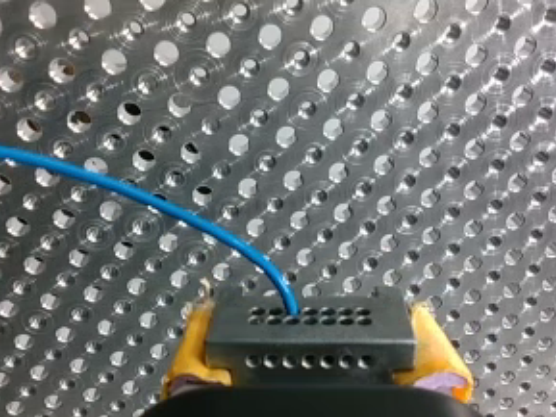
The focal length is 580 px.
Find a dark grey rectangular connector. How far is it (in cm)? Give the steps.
Pixel: (345, 343)
Endpoints: (206, 338), (412, 335)
Apparent size = √((412 − 206)² + (338 − 335)²) = 206 px
Real size ≈ 4.1 cm
Depth = focal length × real size / apparent size = 580 × 4.1 / 206 = 11.5 cm
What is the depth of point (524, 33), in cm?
23.2
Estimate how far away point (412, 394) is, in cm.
8.3
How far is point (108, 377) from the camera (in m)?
0.302
